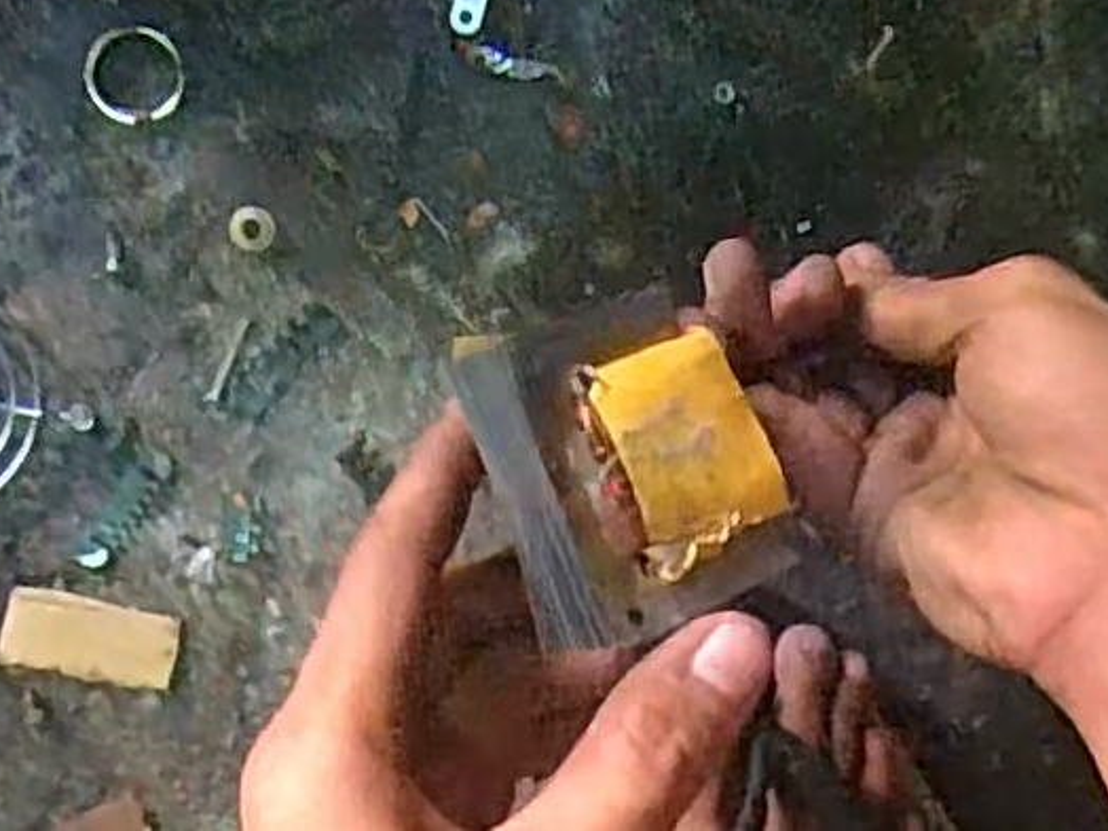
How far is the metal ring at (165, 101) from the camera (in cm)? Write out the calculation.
Opposite edges: (81, 75), (186, 76)
Actual size ≈ 3.4 cm
Apparent size = √((186 - 81)² + (76 - 75)²) = 105 px
Focal length ≈ 1300 px
Depth = focal length × actual size / apparent size = 1300 × 3.4 / 105 = 42.1 cm
